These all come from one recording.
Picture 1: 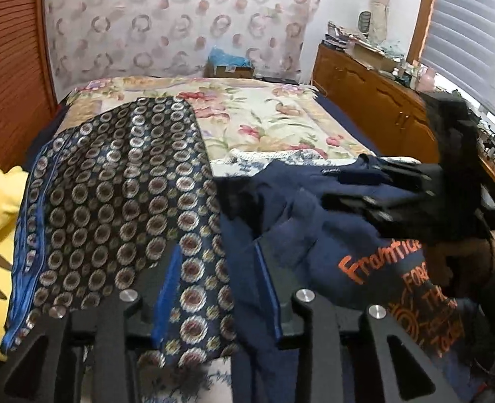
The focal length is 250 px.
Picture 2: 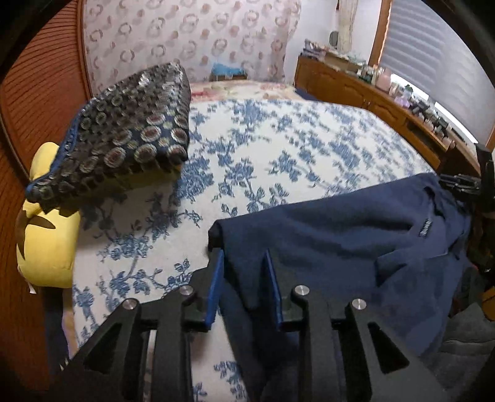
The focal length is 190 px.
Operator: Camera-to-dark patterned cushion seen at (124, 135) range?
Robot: About 4.6 inches.
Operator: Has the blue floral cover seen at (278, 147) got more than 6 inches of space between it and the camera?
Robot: Yes.
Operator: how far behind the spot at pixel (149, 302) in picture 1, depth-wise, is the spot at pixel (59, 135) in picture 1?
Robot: About 6.3 inches.
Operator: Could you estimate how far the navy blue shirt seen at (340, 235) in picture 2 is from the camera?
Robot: About 6.0 inches.
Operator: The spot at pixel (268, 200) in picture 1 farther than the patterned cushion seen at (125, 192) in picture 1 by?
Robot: About 3.9 inches.
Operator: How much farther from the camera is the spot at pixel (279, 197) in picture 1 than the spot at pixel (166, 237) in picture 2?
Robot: 5.7 inches.
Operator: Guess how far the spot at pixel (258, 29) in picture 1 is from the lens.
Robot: About 66.2 inches.
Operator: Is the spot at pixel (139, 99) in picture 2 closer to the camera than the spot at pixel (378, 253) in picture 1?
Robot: Yes.
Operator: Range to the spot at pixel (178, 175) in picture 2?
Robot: About 6.9 inches.
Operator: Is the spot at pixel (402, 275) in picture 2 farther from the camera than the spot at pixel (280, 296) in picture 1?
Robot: Yes.
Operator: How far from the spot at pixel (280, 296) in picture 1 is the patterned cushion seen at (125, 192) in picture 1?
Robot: About 6.2 inches.
